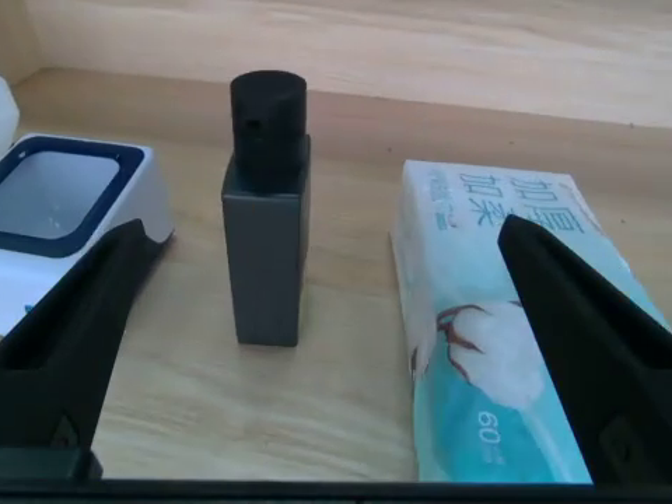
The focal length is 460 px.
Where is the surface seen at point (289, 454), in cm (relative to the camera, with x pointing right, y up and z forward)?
(-2.2, -9.4, 21.2)

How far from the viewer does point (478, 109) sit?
1.616 feet

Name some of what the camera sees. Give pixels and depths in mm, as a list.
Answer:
- white barcode scanner (42, 212): 237 mm
- dark pump bottle (266, 240): 189 mm
- light blue tissue pack (462, 280): 209 mm

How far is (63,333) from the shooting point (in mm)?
79

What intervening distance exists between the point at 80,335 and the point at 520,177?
0.260 metres

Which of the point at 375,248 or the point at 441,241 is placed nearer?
the point at 441,241

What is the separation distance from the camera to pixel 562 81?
472 mm

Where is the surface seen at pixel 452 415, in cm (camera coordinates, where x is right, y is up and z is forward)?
(4.2, -5.9, 17.1)

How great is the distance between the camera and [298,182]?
18.0cm

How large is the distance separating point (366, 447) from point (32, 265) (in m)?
0.179

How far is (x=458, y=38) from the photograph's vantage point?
0.456 m

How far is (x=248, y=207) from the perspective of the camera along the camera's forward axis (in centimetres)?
17.7

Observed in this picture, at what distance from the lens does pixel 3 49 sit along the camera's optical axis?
18.03 inches

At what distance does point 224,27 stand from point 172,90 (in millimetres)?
88

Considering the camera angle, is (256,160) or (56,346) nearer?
(56,346)

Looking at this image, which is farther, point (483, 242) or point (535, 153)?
point (535, 153)

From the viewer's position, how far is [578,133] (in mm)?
471

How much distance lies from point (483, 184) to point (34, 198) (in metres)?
0.253
